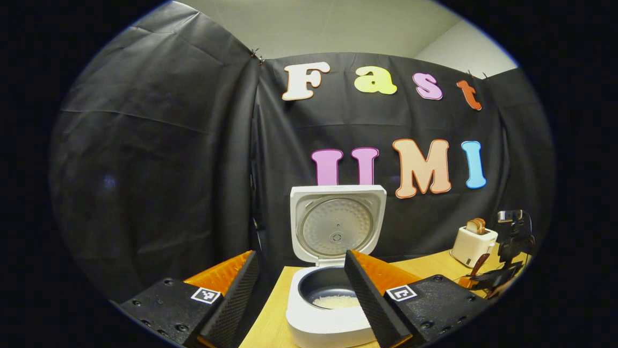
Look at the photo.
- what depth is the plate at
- There isn't a plate in this view.
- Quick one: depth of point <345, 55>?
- 30.8 inches
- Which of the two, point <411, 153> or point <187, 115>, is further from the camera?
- point <411, 153>
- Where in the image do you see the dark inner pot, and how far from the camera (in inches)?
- <330, 292>, 14.5 inches
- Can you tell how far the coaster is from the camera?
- This image doesn't seem to have a coaster in it.
